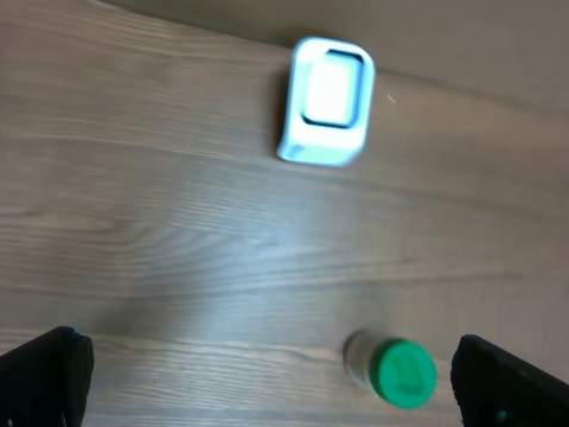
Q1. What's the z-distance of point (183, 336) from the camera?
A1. 420 millimeters

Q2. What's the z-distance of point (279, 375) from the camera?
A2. 443 millimeters

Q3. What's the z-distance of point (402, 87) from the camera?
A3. 550 millimeters

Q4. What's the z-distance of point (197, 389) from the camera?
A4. 416 millimeters

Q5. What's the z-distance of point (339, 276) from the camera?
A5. 481 millimeters

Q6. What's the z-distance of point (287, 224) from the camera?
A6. 473 millimeters

